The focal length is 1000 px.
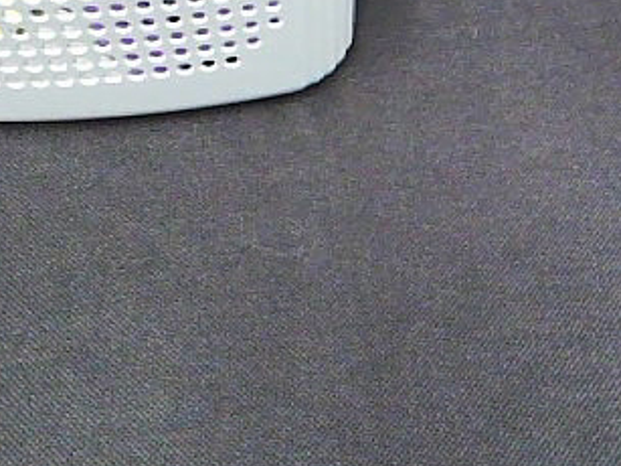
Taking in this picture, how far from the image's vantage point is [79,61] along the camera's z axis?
40.7 centimetres

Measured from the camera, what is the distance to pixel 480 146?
42.2 centimetres

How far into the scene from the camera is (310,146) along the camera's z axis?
42.8 cm

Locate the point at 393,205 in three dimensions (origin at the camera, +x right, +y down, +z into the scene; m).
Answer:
(0.034, -0.011, 0.410)

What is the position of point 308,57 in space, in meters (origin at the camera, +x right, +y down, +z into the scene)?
(-0.001, -0.074, 0.422)

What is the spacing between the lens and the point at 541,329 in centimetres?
37.7

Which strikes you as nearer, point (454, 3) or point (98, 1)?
point (98, 1)

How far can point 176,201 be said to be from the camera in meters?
0.42

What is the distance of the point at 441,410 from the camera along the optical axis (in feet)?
1.20

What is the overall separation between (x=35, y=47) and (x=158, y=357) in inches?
5.15

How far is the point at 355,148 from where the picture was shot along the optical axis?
42.6 centimetres

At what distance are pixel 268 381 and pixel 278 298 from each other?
0.03 meters

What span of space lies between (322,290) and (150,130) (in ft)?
0.36

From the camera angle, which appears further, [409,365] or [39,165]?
[39,165]

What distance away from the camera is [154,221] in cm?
41.5

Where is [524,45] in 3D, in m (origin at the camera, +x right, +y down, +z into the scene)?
(0.099, -0.086, 0.450)

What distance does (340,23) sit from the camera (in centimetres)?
42.0

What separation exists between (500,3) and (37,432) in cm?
27.3

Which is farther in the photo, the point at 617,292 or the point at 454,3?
the point at 454,3

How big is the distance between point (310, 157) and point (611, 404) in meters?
0.15
